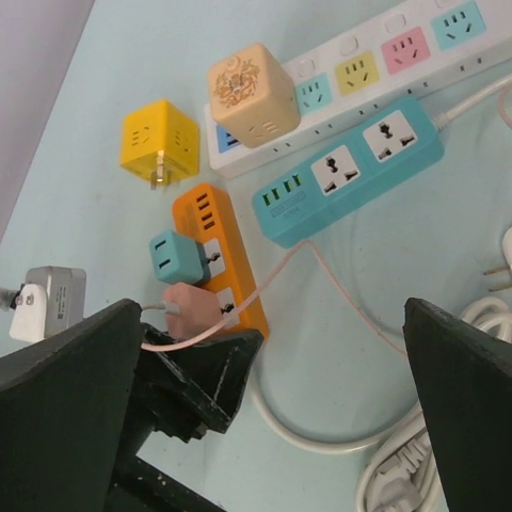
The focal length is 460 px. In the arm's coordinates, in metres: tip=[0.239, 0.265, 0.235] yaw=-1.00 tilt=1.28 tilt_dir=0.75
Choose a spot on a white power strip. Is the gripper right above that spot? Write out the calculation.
White power strip: at (434, 40)
Going straight down, the gripper lands at: (430, 371)
Gap right in the image ≈ 0.039 m
Gap up in the image ≈ 0.248 m
Image right, in the arm's axes = (cos(yaw), sin(yaw)) = (cos(-1.00), sin(-1.00)) = (0.540, -0.841)
Image up, in the arm's axes = (-sin(yaw), cos(yaw)) = (0.841, 0.540)
Move = gap right * image right + gap up * image up = 0.039 * (0.540, -0.841) + 0.248 * (0.841, 0.540) = (0.230, 0.101) m
Target = tip + move = (0.239, 0.265) + (0.230, 0.101) = (0.469, 0.366) m
Distance to move = sqrt(0.230^2 + 0.101^2) = 0.251 m
Lined up (within 0.02 m)? 0.251 >= 0.02, so no
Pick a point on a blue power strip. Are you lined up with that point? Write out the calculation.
Blue power strip: at (390, 148)
Going straight down, the gripper lands at: (430, 371)
Gap right in the image ≈ -0.003 m
Gap up in the image ≈ 0.164 m
Image right, in the arm's axes = (cos(yaw), sin(yaw)) = (cos(-1.00), sin(-1.00)) = (0.540, -0.841)
Image up, in the arm's axes = (-sin(yaw), cos(yaw)) = (0.841, 0.540)
Move = gap right * image right + gap up * image up = -0.003 * (0.540, -0.841) + 0.164 * (0.841, 0.540) = (0.136, 0.091) m
Target = tip + move = (0.239, 0.265) + (0.136, 0.091) = (0.375, 0.356) m
Distance to move = sqrt(0.136^2 + 0.091^2) = 0.164 m
Lined up (within 0.02 m)? 0.164 >= 0.02, so no
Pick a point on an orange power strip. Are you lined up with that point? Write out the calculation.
Orange power strip: at (202, 208)
Going straight down, the gripper lands at: (430, 371)
Gap right in the image ≈ -0.181 m
Gap up in the image ≈ 0.153 m
Image right, in the arm's axes = (cos(yaw), sin(yaw)) = (cos(-1.00), sin(-1.00)) = (0.540, -0.841)
Image up, in the arm's axes = (-sin(yaw), cos(yaw)) = (0.841, 0.540)
Move = gap right * image right + gap up * image up = -0.181 * (0.540, -0.841) + 0.153 * (0.841, 0.540) = (0.031, 0.235) m
Target = tip + move = (0.239, 0.265) + (0.031, 0.235) = (0.270, 0.500) m
Distance to move = sqrt(0.031^2 + 0.235^2) = 0.237 m
Lined up (within 0.02 m)? 0.237 >= 0.02, so no
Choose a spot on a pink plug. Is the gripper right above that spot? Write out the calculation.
Pink plug: at (195, 301)
Going straight down, the gripper lands at: (430, 371)
Gap right in the image ≈ -0.155 m
Gap up in the image ≈ 0.054 m
Image right, in the arm's axes = (cos(yaw), sin(yaw)) = (cos(-1.00), sin(-1.00)) = (0.540, -0.841)
Image up, in the arm's axes = (-sin(yaw), cos(yaw)) = (0.841, 0.540)
Move = gap right * image right + gap up * image up = -0.155 * (0.540, -0.841) + 0.054 * (0.841, 0.540) = (-0.038, 0.160) m
Target = tip + move = (0.239, 0.265) + (-0.038, 0.160) = (0.201, 0.425) m
Distance to move = sqrt((-0.038)^2 + 0.160^2) = 0.164 m
Lined up (within 0.02 m)? 0.164 >= 0.02, so no
